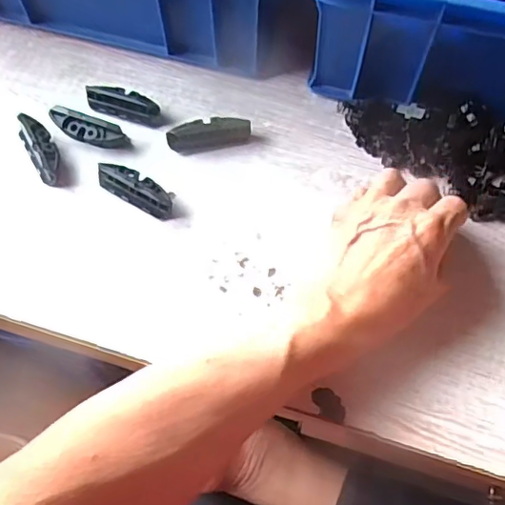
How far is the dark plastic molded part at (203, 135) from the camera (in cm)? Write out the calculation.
Edge pixels: (166, 141), (251, 127)
Physical size ~ 7.4 cm
Size in pixels = sqrt((251 - 166)**2 + (141 - 127)**2) = 86 px
Focal length ~ 540 px
Distance = focal length * physical size / size in pixels = 540 * 7.4 / 86 = 46.5 cm
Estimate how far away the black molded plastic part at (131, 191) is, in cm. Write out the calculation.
Edge pixels: (98, 168), (173, 209)
Physical size ~ 7.0 cm
Size in pixels = sqrt((173 - 98)**2 + (209 - 168)**2) = 85 px
Distance = focal length * physical size / size in pixels = 540 * 7.0 / 85 = 44.5 cm
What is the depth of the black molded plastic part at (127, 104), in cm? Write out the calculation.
Edge pixels: (86, 93), (160, 114)
Physical size ~ 6.8 cm
Size in pixels = sqrt((160 - 86)**2 + (114 - 93)**2) = 77 px
Distance = focal length * physical size / size in pixels = 540 * 6.8 / 77 = 47.7 cm
